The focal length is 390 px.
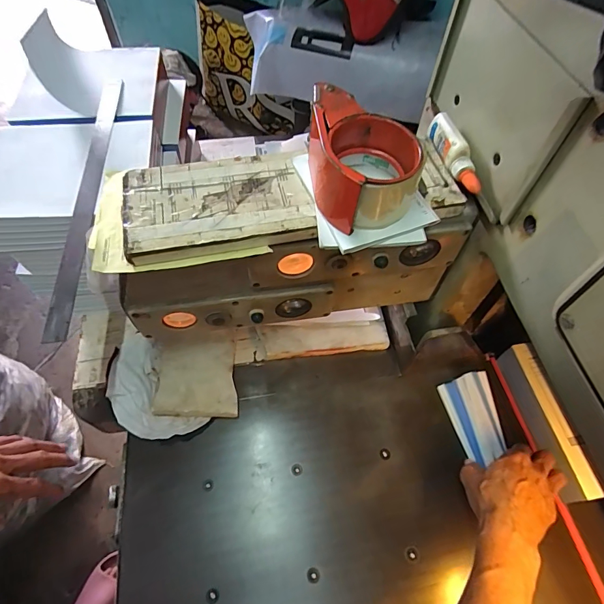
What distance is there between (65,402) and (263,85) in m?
1.335

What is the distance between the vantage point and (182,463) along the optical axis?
1.700ft

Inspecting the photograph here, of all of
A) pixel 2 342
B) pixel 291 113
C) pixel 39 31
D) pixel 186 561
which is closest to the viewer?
pixel 186 561

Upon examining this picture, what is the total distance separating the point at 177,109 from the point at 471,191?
1.753ft

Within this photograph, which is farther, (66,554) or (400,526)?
(66,554)

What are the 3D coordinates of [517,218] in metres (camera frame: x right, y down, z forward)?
(0.191, -0.074, 0.351)

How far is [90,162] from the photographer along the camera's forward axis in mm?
512

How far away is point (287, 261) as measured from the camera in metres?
0.401

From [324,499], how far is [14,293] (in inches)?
72.91

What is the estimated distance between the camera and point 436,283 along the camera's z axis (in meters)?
0.509

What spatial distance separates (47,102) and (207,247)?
1.385 feet

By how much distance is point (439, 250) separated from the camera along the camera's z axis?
431 mm

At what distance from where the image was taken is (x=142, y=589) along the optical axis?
0.441 meters

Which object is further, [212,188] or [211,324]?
[211,324]

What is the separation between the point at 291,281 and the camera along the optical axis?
437 mm

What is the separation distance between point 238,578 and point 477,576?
26.3cm

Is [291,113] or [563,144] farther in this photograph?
[291,113]

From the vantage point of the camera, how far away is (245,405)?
0.567 meters

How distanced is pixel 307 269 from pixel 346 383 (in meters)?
0.234

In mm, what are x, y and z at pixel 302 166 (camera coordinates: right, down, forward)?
(0, -137, 397)

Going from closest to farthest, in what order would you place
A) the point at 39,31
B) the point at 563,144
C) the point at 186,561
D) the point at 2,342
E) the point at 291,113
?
1. the point at 563,144
2. the point at 186,561
3. the point at 39,31
4. the point at 291,113
5. the point at 2,342

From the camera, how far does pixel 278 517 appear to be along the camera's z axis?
488mm

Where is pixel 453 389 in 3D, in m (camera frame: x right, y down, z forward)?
(0.219, 0.127, 0.573)
